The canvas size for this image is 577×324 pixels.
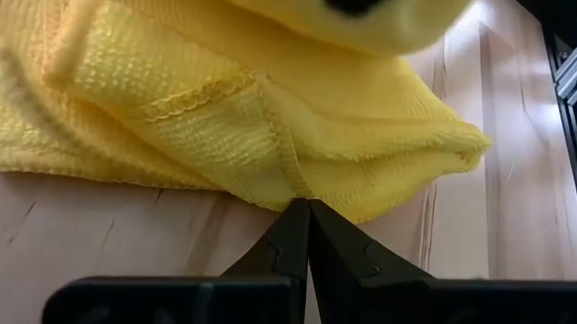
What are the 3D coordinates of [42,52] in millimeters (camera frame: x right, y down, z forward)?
(-67, -30, 85)

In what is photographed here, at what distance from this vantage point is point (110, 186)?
92mm

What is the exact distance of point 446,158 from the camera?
13.4 cm

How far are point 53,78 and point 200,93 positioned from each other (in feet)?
0.12

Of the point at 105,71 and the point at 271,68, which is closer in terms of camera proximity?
the point at 105,71

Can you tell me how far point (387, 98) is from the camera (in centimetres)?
13.0

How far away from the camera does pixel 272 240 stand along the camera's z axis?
0.07m

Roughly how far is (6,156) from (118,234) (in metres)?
0.03

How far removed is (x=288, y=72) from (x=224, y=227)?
0.06 metres

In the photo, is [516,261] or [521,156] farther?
[521,156]

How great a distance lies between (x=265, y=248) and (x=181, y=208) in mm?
42

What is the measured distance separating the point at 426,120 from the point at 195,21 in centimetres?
9.5

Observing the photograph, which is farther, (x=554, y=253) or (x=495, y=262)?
(x=554, y=253)

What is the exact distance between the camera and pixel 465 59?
0.22 m

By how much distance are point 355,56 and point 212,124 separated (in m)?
0.07

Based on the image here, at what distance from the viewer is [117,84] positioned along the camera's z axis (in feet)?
0.27

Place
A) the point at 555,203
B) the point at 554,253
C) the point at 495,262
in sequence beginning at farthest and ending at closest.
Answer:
the point at 555,203 → the point at 554,253 → the point at 495,262

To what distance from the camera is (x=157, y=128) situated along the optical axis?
0.09 metres

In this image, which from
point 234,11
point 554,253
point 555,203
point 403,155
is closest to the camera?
point 234,11

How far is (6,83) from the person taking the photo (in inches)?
3.22

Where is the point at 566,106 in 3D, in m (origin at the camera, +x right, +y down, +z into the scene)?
(0.244, -0.048, 0.280)

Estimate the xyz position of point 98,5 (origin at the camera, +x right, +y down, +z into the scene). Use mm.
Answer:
(-51, -42, 84)

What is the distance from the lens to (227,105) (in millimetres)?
92
